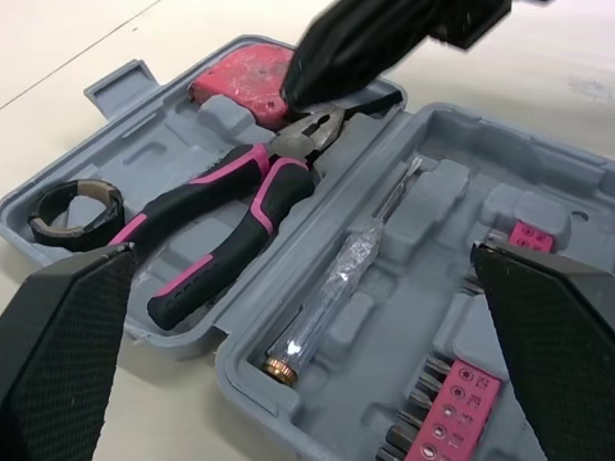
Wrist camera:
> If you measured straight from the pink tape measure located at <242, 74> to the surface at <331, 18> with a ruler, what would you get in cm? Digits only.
11.2
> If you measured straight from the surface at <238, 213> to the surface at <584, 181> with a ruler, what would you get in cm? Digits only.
16.7
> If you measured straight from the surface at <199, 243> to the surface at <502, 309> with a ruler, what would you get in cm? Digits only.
15.4
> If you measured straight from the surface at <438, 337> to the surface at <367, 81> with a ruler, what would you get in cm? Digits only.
10.4
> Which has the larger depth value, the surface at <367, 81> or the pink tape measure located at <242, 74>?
pink tape measure located at <242, 74>
